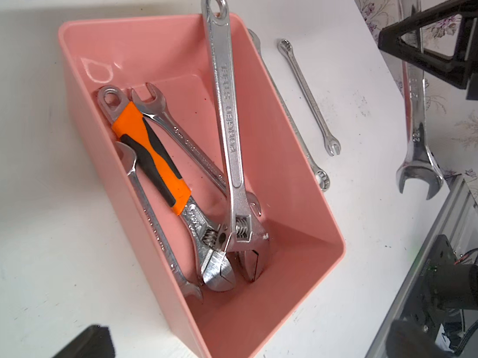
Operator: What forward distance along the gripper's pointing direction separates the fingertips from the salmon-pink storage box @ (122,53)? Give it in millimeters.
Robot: 189
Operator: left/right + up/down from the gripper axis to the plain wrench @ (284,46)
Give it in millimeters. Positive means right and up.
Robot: [47, 49]
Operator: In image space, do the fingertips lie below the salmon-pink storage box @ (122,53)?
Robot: yes
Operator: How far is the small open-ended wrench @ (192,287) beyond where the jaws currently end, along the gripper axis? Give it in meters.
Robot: 0.122
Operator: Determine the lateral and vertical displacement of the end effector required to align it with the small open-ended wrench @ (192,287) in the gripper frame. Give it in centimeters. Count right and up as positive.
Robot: [-5.3, -11.1]
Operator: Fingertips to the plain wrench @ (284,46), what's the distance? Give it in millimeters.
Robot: 403
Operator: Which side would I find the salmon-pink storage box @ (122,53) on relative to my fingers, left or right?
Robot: left
